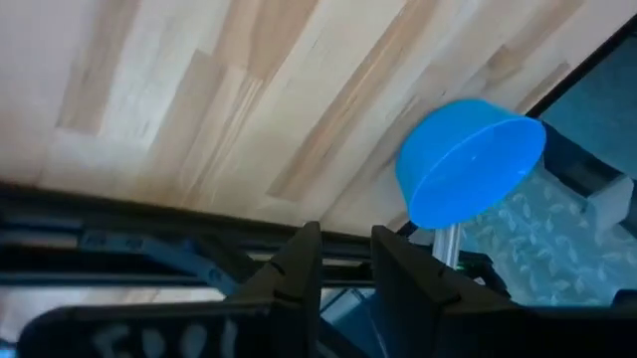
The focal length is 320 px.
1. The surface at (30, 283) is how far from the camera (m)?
roughly 0.176 m
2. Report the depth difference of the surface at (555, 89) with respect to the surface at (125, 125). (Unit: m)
roughly 0.114 m
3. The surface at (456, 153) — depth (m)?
roughly 0.283 m
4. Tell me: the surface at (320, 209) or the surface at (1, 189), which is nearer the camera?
the surface at (1, 189)
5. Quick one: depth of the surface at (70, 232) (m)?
roughly 0.177 m
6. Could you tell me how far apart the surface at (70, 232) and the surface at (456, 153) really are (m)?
roughly 0.284 m
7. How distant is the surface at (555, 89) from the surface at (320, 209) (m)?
roughly 0.230 m
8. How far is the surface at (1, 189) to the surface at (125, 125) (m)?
roughly 0.068 m
